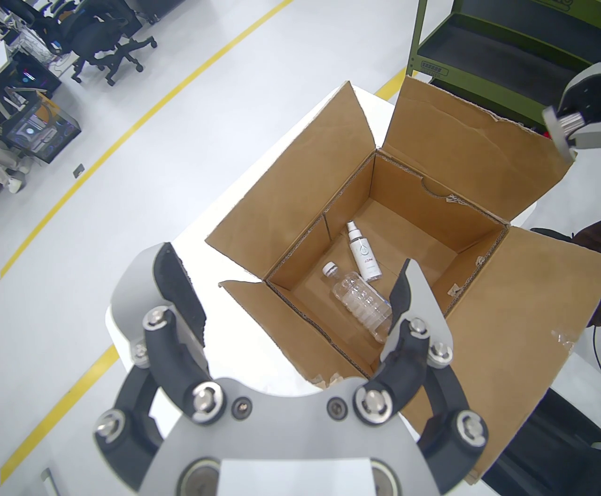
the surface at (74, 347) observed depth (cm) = 134
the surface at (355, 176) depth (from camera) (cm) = 39
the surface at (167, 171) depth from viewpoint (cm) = 159
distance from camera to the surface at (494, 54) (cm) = 77
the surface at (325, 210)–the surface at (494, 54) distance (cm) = 108
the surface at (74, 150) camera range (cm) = 194
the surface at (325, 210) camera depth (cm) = 38
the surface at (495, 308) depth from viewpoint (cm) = 26
